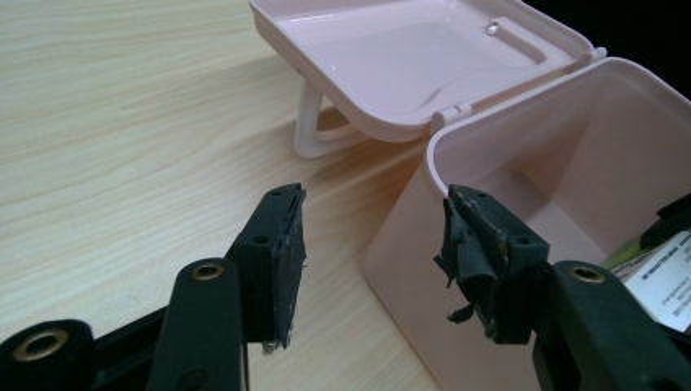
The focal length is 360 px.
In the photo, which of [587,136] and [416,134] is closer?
[416,134]

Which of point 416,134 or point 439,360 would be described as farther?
point 439,360

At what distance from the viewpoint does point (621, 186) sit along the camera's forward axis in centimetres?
28.2

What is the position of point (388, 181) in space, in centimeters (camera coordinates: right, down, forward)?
(3.7, -1.2, 30.4)

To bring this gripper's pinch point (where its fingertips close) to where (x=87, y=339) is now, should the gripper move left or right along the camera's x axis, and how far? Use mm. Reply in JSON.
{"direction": "left", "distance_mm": 51}

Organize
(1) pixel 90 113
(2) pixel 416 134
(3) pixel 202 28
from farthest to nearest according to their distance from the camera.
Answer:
(3) pixel 202 28, (1) pixel 90 113, (2) pixel 416 134

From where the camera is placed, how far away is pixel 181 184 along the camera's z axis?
0.258m

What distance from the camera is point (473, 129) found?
181mm

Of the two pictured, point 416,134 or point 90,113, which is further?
point 90,113

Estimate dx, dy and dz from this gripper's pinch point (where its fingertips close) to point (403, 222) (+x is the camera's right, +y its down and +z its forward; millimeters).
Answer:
(21, 7, 72)

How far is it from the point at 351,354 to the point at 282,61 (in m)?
0.280

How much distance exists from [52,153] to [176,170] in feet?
0.273

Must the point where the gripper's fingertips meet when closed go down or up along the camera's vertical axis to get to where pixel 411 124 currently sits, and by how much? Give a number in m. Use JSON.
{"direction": "up", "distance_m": 0.042}

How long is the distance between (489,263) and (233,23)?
0.381 metres

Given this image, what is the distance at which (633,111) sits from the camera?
0.257m

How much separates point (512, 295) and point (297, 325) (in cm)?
17.3

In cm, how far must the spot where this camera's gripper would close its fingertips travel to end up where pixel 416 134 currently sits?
7.9

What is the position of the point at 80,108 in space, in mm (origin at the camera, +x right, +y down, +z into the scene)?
(-207, -68, 274)

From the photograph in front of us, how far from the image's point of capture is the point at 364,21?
0.892 feet

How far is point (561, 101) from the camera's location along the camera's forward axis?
9.49 inches

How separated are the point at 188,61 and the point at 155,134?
0.303 feet

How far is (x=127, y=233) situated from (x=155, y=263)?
28 mm

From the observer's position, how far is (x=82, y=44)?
30.8 centimetres

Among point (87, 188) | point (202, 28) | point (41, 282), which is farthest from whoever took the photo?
point (202, 28)

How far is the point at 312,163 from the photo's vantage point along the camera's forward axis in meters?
0.295

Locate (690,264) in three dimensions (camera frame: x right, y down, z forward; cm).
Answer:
(19.4, 3.9, 19.8)

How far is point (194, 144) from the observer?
11.00 inches
